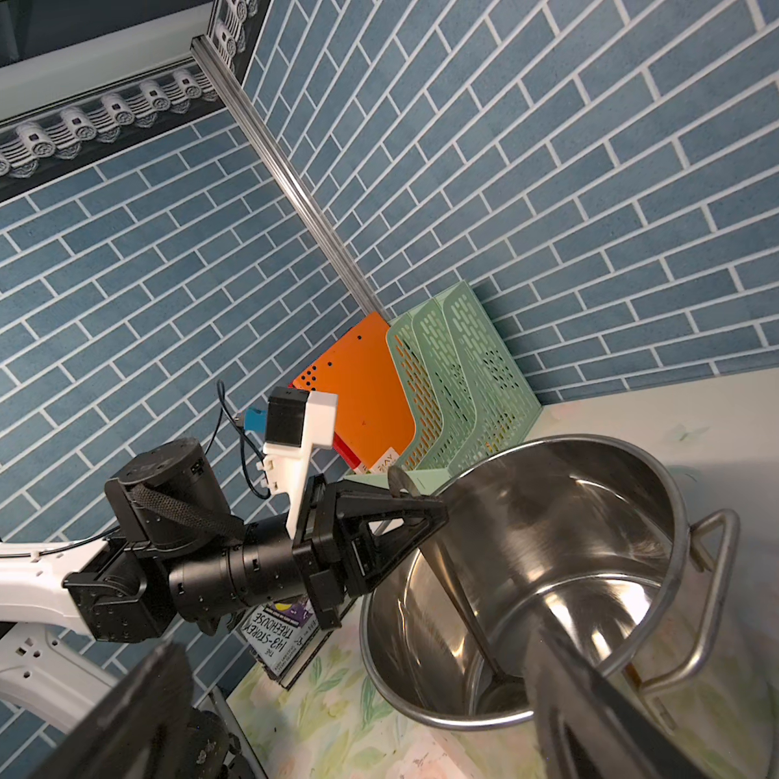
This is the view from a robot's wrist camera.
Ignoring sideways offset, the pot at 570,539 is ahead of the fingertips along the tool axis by 0.292 m.
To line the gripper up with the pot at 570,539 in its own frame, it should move 0.233 m to the right and 0.237 m down.
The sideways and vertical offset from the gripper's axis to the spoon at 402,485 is 0.040 m to the right and 0.109 m down.
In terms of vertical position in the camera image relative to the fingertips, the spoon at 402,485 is further up.
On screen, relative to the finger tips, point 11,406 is higher.
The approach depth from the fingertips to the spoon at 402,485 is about 0.205 m.
